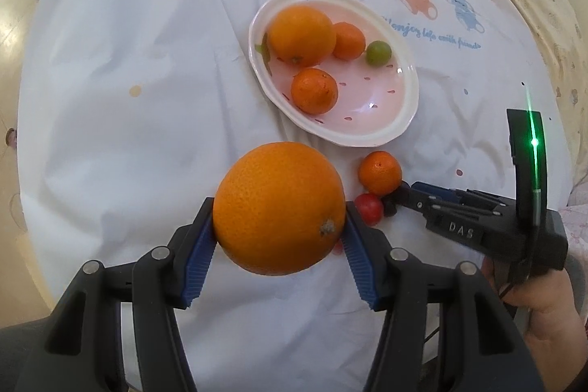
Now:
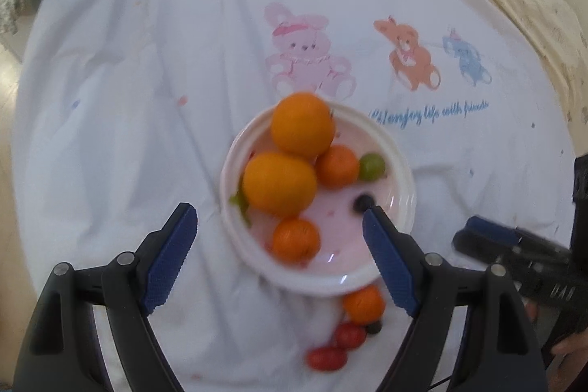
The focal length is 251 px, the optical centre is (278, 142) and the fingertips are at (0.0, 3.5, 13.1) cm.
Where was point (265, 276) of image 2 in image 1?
[285, 113]
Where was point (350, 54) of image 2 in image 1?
out of view
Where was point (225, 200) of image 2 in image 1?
[251, 46]
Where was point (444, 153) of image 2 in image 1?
[441, 66]
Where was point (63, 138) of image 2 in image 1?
out of view
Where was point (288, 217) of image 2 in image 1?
[308, 67]
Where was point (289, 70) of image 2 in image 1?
out of view
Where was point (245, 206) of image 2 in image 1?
[267, 57]
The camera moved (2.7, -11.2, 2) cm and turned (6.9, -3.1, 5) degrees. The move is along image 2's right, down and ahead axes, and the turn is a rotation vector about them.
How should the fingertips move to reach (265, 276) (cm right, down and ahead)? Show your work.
Match in image 1: (285, 113)
Lens distortion: too large to triangulate
Depth by eye ≈ 18.4 cm
Right of the camera ≈ -1.1 cm
Down from the camera ≈ 11.0 cm
From the fingertips = (right, down, depth) - fingertips = (-1.1, 11.0, 18.4) - (0.0, 3.5, 13.1) = (-1.1, 7.5, 5.3) cm
Between the fingers? no
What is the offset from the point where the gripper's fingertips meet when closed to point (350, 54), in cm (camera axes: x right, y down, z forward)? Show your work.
Match in image 1: out of view, so can't triangulate
Depth by eye ≈ 31.4 cm
Right of the camera ≈ 9.6 cm
Down from the camera ≈ -11.8 cm
From the fingertips = (right, down, depth) - fingertips = (9.6, -11.8, 31.4) - (0.0, 3.5, 13.1) = (9.6, -15.3, 18.3) cm
Between the fingers? no
